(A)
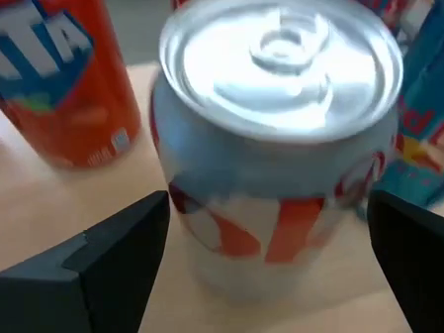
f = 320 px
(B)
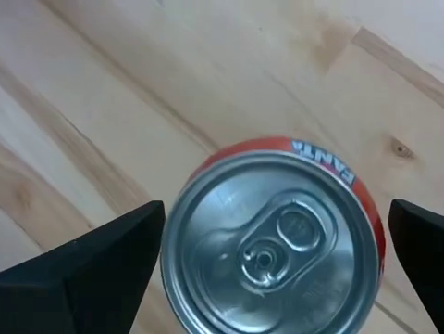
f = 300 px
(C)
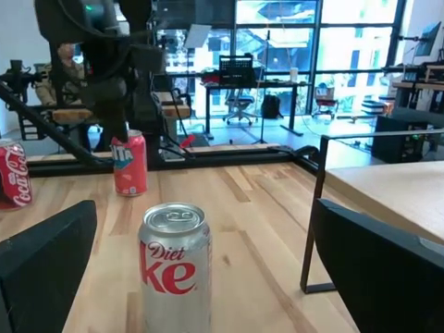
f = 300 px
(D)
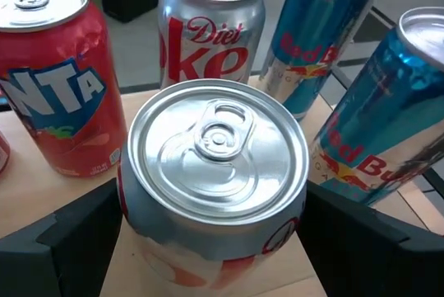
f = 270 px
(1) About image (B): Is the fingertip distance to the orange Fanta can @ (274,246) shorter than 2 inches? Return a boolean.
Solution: True
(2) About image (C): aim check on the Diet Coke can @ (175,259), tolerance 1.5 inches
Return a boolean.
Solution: False
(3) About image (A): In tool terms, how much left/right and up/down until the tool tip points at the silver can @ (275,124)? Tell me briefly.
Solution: I'd say 0.2 inches to the left and 1.5 inches up.
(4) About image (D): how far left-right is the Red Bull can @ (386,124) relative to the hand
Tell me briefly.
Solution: For the Red Bull can @ (386,124): 3.1 inches to the right.
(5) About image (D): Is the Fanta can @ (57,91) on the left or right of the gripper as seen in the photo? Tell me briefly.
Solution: Left for the Fanta can @ (57,91).
